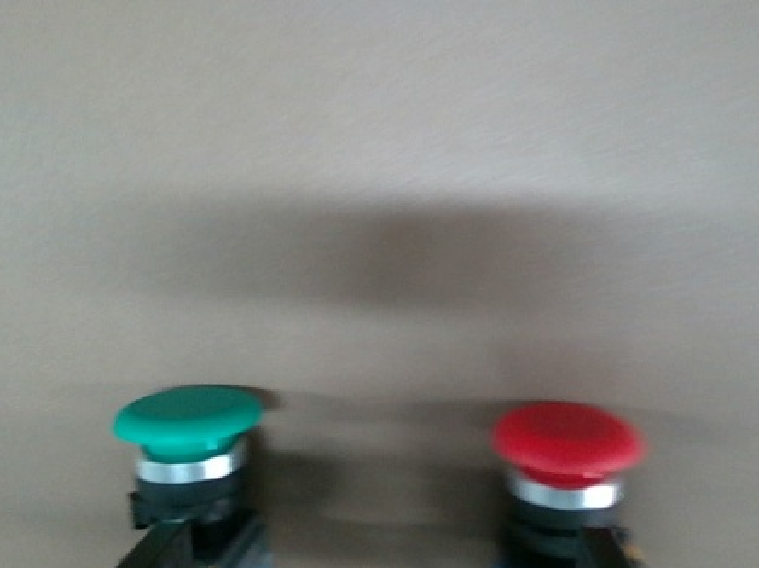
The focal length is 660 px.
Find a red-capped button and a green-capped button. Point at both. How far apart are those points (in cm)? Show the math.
Red-capped button: pixel (563, 446), depth ≈ 16.9 cm
Green-capped button: pixel (188, 423), depth ≈ 17.2 cm
Difference across the image ≈ 9.8 cm
Depth difference = 17.2 - 16.9 = 0.3 cm
Total distance = √(difference across the image² + depth difference²) = √(9.8² + 0.3²) = 9.8 cm
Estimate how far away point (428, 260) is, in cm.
19.2
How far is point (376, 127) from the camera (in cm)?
18.7
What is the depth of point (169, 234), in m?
0.195
